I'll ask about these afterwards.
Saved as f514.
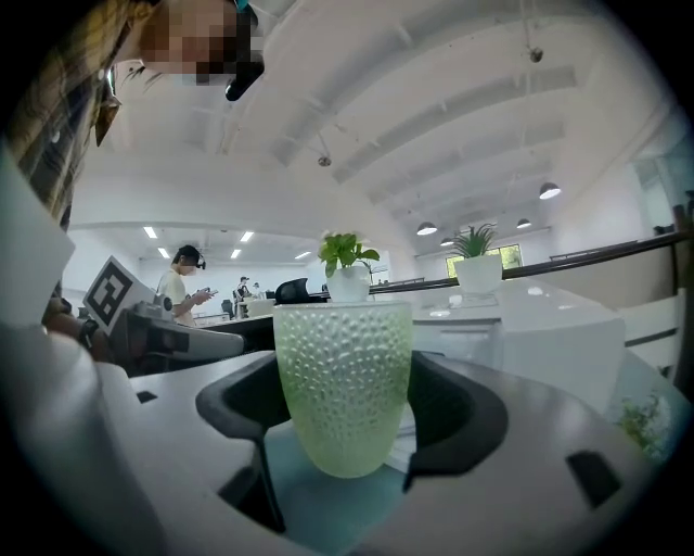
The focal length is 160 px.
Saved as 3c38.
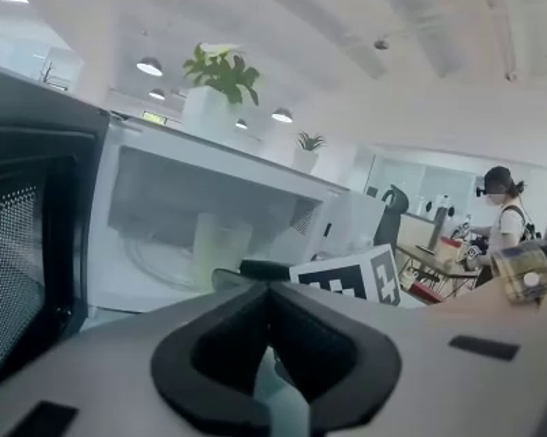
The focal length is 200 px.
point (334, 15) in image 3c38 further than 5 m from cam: No.
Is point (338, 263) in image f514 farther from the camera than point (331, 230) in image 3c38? No.
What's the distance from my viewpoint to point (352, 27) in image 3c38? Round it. Approx. 2.2 m.
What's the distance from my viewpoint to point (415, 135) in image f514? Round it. Approx. 2.4 m.
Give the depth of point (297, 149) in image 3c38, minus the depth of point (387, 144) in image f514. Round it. -2.3 m.
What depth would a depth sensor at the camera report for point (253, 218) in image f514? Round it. Approx. 2.5 m.
